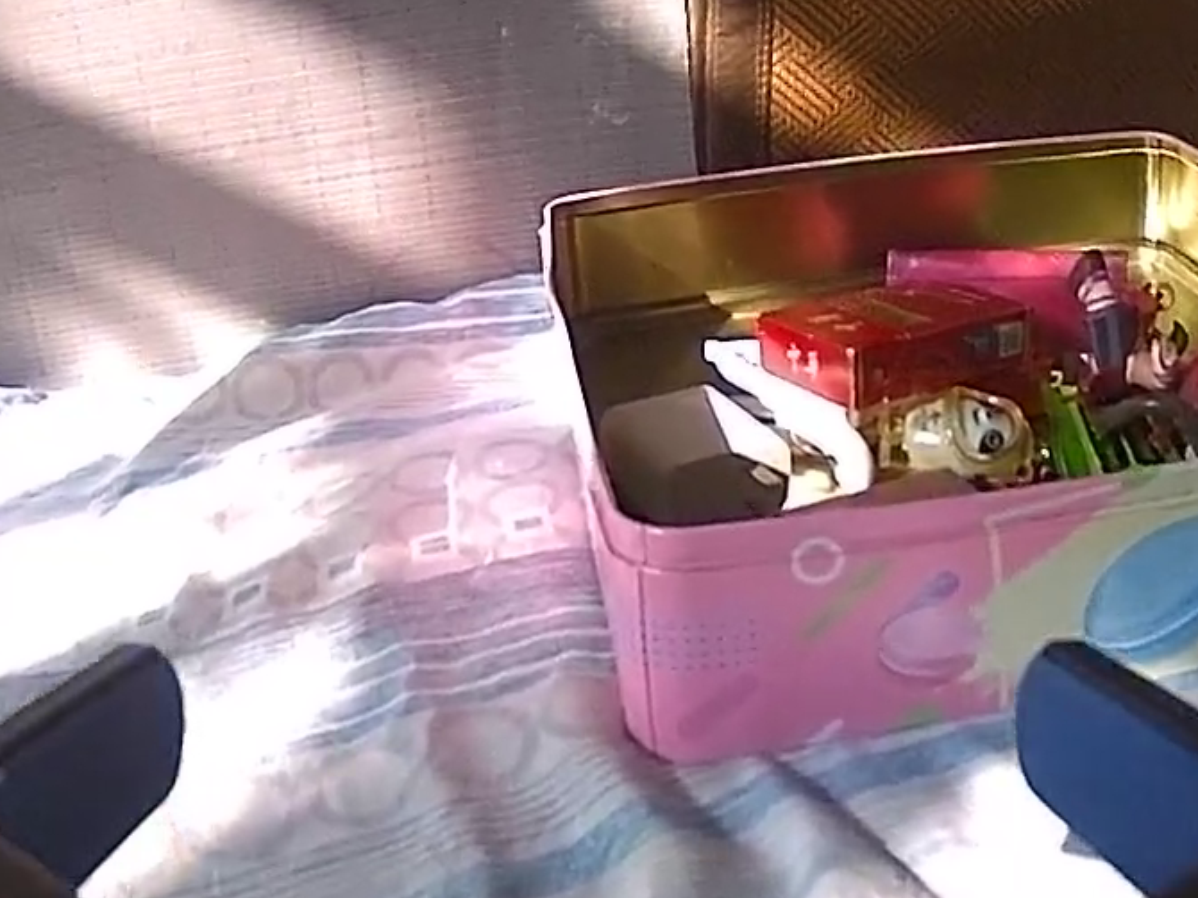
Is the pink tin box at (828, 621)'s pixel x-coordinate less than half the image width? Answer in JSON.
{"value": "no"}
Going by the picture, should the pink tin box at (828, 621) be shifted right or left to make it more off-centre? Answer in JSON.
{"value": "right"}
